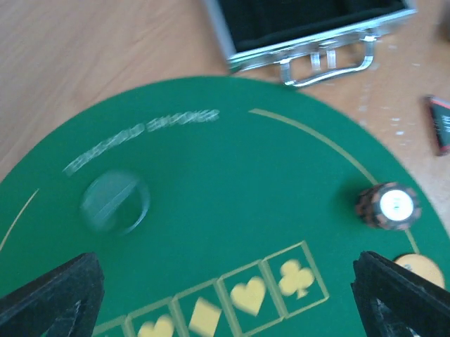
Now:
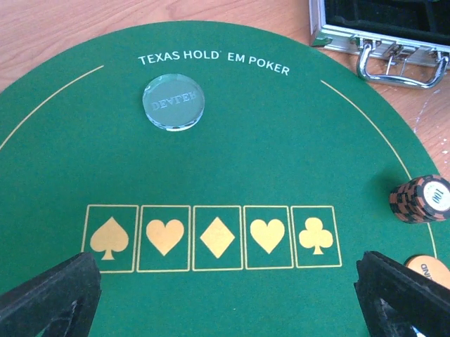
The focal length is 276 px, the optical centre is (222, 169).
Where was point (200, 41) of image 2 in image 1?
[117, 121]
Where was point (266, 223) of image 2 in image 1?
[246, 285]
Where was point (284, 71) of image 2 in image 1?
[214, 115]
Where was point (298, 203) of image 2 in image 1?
[270, 253]
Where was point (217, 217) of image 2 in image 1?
[199, 298]
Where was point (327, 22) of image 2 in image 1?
[236, 50]
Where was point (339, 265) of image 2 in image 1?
[326, 298]
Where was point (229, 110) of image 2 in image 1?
[172, 185]
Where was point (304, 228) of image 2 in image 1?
[283, 275]
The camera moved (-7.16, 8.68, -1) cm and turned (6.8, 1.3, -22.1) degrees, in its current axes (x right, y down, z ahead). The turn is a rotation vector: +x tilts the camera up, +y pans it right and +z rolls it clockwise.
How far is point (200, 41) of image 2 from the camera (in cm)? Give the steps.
Match in image 1: (117, 121)
Lens distortion: small
Without the rotation = (117, 121) rotated by (-6.8, -1.3, 22.1) degrees = (132, 117)
Shift in y = 117 − 41 = 76 px
Pixels from centre = 117 − 169 = -52 px
Depth = (focal length × move down − pixels from centre × move ahead) ÷ shift = (276 × 8.68 − (-52) × (-1)) ÷ 76 = (2395.68 − 52) ÷ 76 = 2343.68 ÷ 76 = 30.8 cm
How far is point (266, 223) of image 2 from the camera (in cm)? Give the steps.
Match in image 1: (246, 285)
Lens distortion: small
Without the rotation = (246, 285) rotated by (-6.8, -1.3, 22.1) degrees = (186, 324)
Shift in y = 324 − 223 = 101 px
Pixels from centre = 324 − 169 = 155 px
Depth = (focal length × move down − pixels from centre × move ahead) ÷ shift = (276 × 8.68 − 155 × (-1)) ÷ 101 = (2395.68 − (-155)) ÷ 101 = 2550.68 ÷ 101 = 25.3 cm
